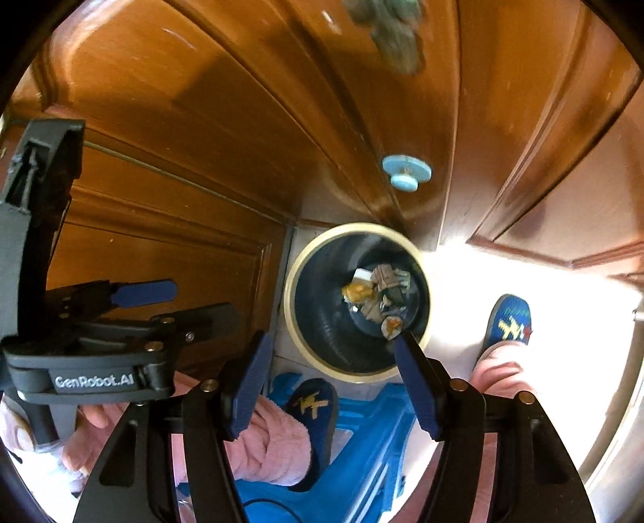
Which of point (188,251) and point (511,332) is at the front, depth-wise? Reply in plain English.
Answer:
I'd say point (188,251).
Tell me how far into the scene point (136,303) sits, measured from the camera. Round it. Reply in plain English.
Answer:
14 centimetres.
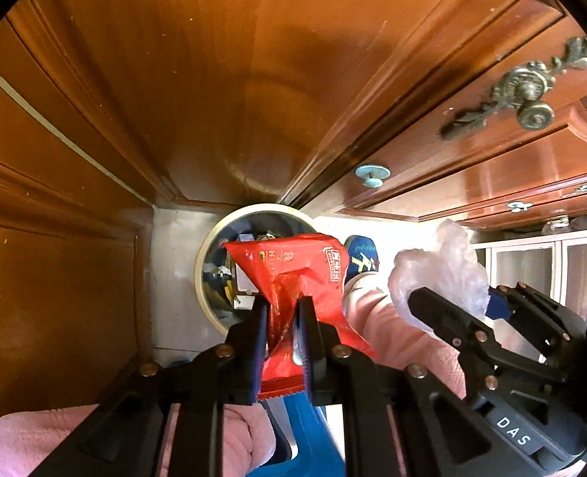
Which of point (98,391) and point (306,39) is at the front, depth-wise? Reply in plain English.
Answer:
I'd say point (306,39).
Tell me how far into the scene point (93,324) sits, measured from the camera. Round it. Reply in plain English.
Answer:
26 centimetres.
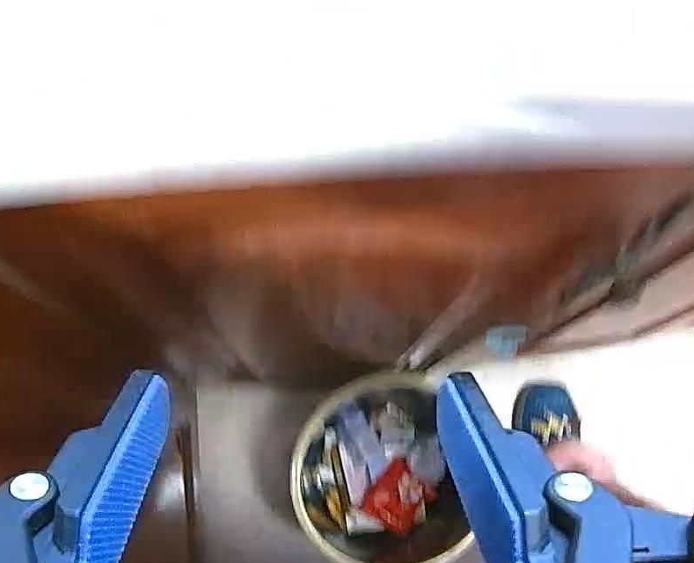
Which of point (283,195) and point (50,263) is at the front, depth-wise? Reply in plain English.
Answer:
I'd say point (283,195).
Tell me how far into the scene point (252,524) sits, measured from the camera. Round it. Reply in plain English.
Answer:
74 centimetres.
